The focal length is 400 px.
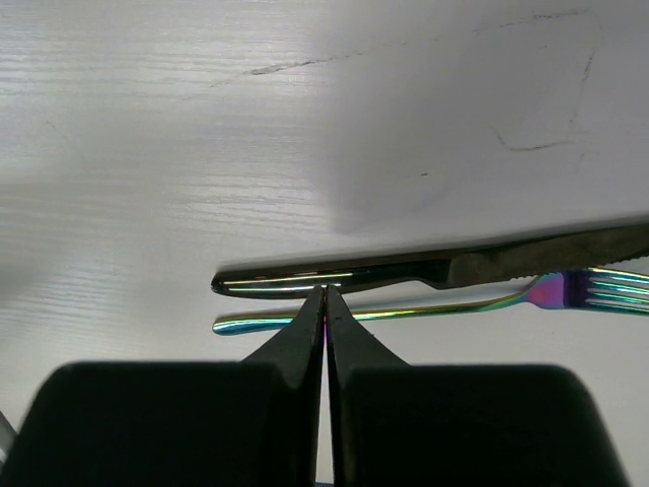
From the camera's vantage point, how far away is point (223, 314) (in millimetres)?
200

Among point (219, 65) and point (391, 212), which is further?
point (391, 212)

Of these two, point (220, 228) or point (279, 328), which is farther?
point (279, 328)

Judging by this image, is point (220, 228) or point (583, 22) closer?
point (583, 22)

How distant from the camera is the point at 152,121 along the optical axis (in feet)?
0.487

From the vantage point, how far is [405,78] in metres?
0.131

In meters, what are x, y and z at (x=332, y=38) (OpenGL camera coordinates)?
(0.001, 0.067, -0.127)

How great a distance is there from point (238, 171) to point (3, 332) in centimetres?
18.6

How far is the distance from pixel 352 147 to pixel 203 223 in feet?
0.239

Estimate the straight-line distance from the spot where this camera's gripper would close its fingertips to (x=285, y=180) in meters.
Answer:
0.047

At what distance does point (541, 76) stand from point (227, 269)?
0.473 ft

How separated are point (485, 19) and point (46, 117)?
0.162 metres

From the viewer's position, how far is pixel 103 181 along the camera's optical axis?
0.542ft

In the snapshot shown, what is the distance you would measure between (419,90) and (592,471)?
12.5cm

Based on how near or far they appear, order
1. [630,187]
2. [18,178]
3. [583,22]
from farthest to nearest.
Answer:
[18,178] → [630,187] → [583,22]

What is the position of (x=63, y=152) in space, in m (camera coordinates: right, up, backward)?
(-0.108, 0.038, -0.160)

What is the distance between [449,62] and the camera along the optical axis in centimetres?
12.7

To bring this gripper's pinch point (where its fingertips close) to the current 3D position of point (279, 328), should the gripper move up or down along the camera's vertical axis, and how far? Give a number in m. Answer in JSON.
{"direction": "down", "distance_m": 0.023}

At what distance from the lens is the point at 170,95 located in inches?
5.61

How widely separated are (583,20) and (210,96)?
0.122 m

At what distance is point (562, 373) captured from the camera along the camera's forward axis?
35mm

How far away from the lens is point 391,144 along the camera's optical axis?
0.144 meters

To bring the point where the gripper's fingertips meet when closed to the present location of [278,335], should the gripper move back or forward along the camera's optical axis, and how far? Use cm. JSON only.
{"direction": "back", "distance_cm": 5.2}

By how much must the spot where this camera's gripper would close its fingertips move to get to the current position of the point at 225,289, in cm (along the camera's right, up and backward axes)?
(-4.6, -0.2, -3.6)

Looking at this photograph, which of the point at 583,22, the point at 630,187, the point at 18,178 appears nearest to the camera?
the point at 583,22

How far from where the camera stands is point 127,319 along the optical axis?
0.688 ft

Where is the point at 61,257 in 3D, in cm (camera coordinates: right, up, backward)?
(-13.0, -0.5, -19.1)
